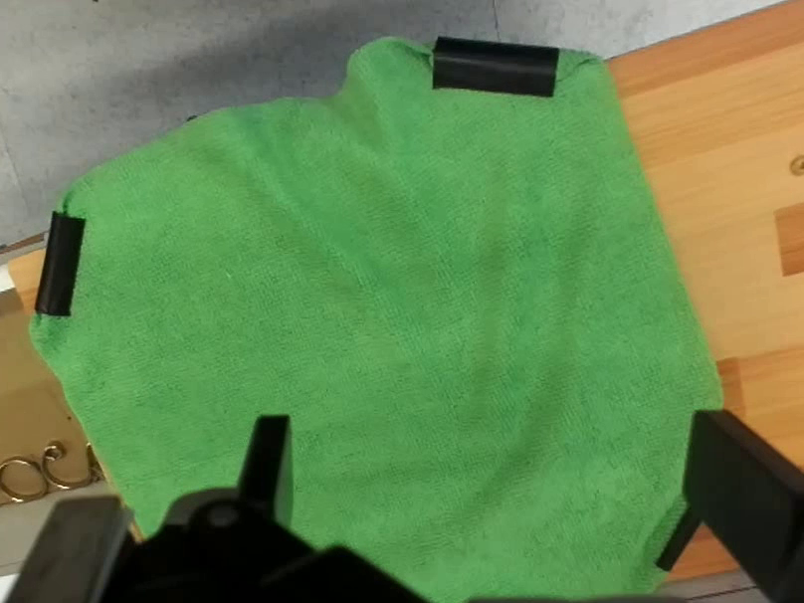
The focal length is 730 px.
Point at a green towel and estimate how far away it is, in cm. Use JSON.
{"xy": [376, 267], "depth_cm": 33.0}
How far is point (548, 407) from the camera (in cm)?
34.4
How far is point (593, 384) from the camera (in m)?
0.34
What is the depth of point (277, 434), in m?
0.14
